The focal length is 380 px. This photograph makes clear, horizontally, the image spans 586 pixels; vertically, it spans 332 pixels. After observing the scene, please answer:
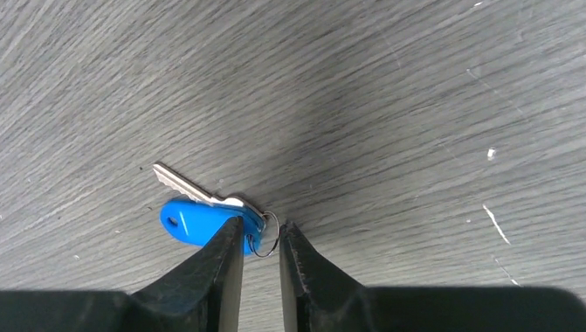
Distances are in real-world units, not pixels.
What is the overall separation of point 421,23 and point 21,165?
0.626 ft

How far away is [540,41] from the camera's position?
3.87 inches

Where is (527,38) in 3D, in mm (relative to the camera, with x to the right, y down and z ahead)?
(58, -31, 99)

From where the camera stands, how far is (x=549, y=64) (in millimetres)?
100

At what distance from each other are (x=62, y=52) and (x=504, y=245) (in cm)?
17.3

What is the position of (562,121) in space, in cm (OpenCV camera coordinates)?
(7.1, -1.2, 10.4)

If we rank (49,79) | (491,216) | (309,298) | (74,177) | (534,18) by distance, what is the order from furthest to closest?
(74,177)
(49,79)
(491,216)
(534,18)
(309,298)

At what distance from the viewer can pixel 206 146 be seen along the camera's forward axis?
0.465 ft

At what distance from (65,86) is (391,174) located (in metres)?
0.132

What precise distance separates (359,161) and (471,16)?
5.1 centimetres

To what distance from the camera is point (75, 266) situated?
20.6 centimetres

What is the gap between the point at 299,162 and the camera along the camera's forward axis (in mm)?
133

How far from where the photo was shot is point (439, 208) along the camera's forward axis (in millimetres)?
125

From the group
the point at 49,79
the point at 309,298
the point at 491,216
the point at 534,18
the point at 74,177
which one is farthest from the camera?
the point at 74,177

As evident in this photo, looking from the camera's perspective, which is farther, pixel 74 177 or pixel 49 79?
pixel 74 177

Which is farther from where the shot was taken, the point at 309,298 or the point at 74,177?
the point at 74,177

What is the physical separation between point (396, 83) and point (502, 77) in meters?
0.027

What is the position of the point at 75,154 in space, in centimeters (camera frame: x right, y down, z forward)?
(-9.9, -0.5, 16.5)

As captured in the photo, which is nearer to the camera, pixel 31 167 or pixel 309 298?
pixel 309 298

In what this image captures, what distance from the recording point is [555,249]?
0.395ft

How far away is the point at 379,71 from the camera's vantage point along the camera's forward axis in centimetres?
11.2

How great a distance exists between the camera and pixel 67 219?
0.189 meters
